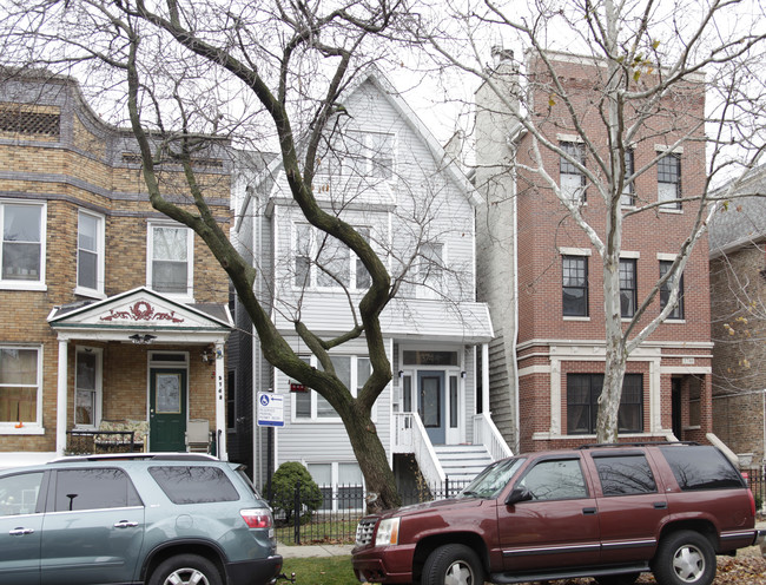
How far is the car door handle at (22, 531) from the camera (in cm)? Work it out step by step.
Edges: (8, 532), (33, 530)
Real size ≈ 25.0 cm
Apparent size = √((33 − 8)² + (532 − 530)²) = 25 px
Focal length ≈ 890 px
Distance = focal length × real size / apparent size = 890 × 25.0 / 25 = 890.0 cm
